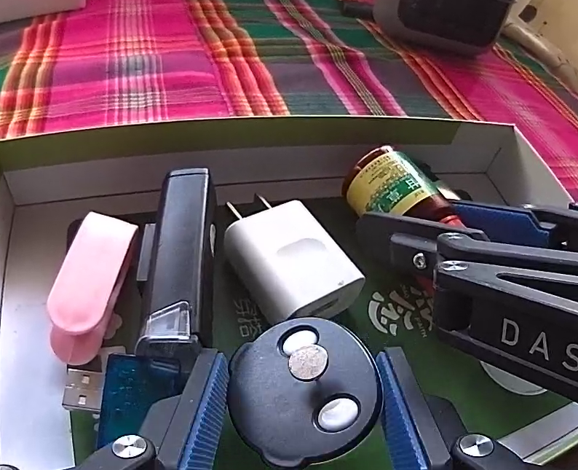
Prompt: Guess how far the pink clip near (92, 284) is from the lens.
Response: 0.123 m

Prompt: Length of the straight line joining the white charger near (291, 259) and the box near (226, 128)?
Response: 0.059 m

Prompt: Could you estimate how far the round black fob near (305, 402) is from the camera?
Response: 0.107 m

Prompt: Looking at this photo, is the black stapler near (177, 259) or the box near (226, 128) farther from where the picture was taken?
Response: the box

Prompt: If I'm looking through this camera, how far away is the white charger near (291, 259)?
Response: 0.145 m

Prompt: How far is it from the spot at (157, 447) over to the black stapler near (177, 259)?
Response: 0.063 m

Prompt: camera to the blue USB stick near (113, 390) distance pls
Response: 0.111 m

